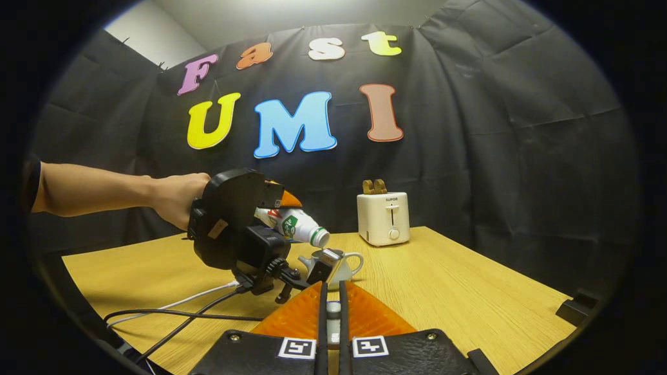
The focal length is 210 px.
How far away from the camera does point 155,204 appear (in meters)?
0.181

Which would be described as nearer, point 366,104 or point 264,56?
point 366,104

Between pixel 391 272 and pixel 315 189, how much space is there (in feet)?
1.700

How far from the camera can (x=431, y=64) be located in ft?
2.394

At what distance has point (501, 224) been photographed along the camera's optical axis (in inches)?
19.17

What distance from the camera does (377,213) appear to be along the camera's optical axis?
0.543 meters

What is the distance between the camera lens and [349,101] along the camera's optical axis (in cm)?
80.1

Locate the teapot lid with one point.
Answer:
[333, 309]

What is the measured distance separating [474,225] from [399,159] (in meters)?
0.412

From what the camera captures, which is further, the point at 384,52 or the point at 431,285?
the point at 384,52

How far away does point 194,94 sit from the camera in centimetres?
84.0

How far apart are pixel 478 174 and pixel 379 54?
79.2 cm

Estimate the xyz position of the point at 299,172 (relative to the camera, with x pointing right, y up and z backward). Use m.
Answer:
(-0.133, 0.067, -0.800)

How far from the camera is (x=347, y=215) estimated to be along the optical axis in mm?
800

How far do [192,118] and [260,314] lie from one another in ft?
3.491

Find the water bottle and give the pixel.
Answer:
(293, 225)

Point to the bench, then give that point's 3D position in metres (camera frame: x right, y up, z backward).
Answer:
[461, 286], at (0.193, -0.165, -0.228)

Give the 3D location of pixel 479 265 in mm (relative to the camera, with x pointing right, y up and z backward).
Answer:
(272, -158, -280)

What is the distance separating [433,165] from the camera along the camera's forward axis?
0.740 m
